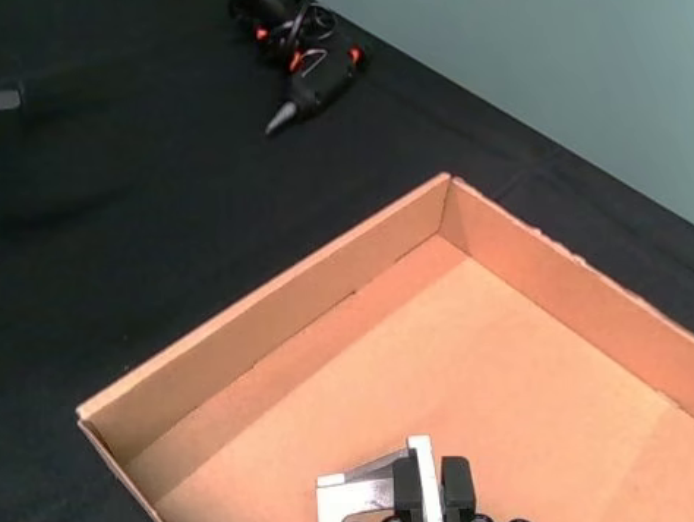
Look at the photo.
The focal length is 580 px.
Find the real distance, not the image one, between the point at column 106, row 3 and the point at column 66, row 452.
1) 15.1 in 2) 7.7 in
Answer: 1) 15.1 in
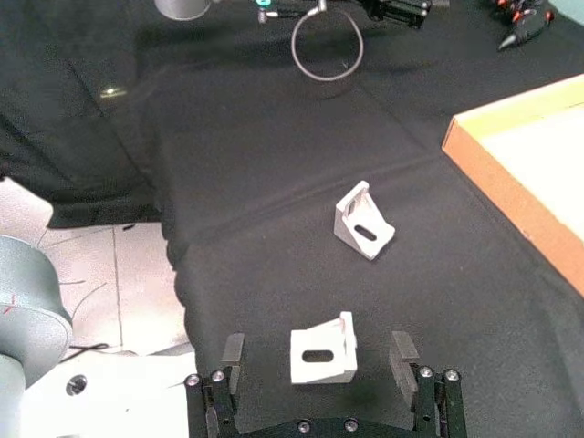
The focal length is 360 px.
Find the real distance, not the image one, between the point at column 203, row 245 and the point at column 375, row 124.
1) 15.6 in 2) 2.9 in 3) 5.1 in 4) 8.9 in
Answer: 4) 8.9 in
